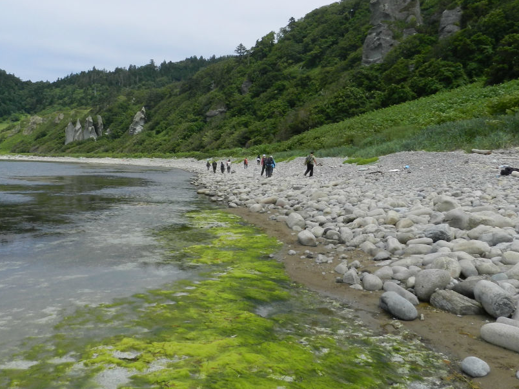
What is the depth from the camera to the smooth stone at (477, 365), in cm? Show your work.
Edges: (461, 360), (488, 374)
Real size across the line of sight ≈ 33.2 cm
Size in the image = √((488 - 461)² + (374 - 360)²) = 30 px
Focal length ≈ 400 px
Distance from the camera = focal length × real size / size in the image = 400 × 33.2 / 30 = 442.7 cm
